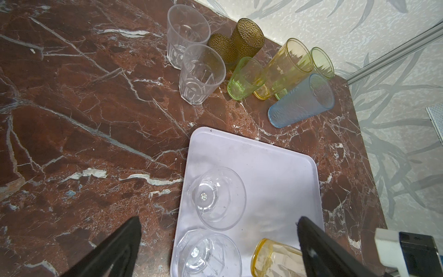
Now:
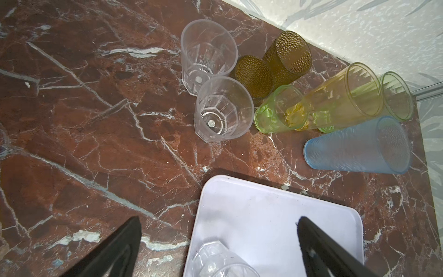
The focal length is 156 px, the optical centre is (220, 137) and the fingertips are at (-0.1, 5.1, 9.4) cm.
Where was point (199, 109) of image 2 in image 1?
[183, 75]
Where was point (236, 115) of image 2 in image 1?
[213, 79]
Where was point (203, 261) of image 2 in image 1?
[196, 192]
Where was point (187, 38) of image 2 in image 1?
[171, 17]
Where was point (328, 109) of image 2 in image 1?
[279, 77]
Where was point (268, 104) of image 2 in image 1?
[237, 75]
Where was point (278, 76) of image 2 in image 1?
[241, 50]
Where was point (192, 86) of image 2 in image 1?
[175, 60]
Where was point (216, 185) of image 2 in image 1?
[201, 136]
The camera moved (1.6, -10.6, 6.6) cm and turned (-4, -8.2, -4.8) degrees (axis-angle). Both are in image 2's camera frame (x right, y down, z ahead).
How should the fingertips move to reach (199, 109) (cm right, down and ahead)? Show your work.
Same point in image 1: (183, 75)
Lens distortion: small, but non-square pixels can throw off triangulation
Estimated depth ≈ 20.5 cm
Right of the camera ≈ -2.8 cm
Down from the camera ≈ -3.4 cm
Offset = (right, down, depth) - fingertips = (-2.8, -3.4, 20.5) - (-0.1, 5.1, 9.4) = (-2.7, -8.5, 11.1) cm
Between the fingers? no
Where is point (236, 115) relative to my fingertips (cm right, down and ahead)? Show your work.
Same point in image 1: (213, 79)
Lens distortion: small, but non-square pixels can throw off triangulation
Estimated depth ≈ 25.6 cm
Right of the camera = (x - centre x) × depth / focal length = (236 - 220) × 25.6 / 156 = 2.6 cm
Down from the camera = (y - centre y) × depth / focal length = (115 - 137) × 25.6 / 156 = -3.6 cm
Offset = (right, down, depth) - fingertips = (2.6, -3.6, 25.6) - (-0.1, 5.1, 9.4) = (2.7, -8.7, 16.2) cm
Between the fingers? no
